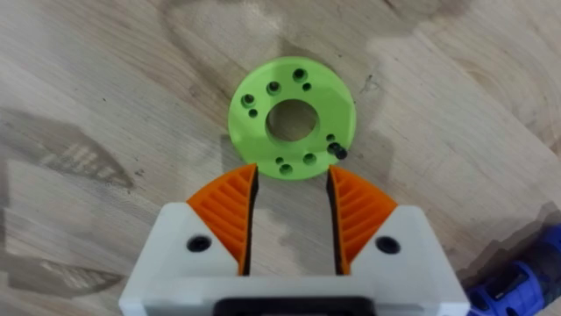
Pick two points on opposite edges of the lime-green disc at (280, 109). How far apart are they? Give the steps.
Physical size ≈ 7.7 cm
Edges: (243, 79), (327, 146)
Apparent size = √((327 - 243)² + (146 - 79)²) = 107 px
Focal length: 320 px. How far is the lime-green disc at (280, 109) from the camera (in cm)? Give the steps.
Depth = focal length · physical size / apparent size = 320 · 7.7 / 107 = 23.0 cm
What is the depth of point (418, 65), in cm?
23.5
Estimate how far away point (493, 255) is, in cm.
30.0
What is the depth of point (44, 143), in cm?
24.8
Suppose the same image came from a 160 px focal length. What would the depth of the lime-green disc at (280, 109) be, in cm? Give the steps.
Depth = focal length · physical size / apparent size = 160 · 7.7 / 107 = 11.5 cm
